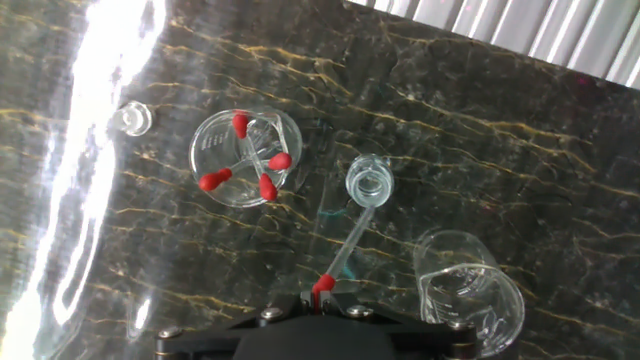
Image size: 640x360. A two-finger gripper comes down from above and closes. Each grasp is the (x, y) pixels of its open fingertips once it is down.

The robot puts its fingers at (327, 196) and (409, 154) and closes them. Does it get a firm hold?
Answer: Yes

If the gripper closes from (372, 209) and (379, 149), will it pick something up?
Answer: Yes

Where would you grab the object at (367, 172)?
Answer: [[335, 178], [401, 179]]

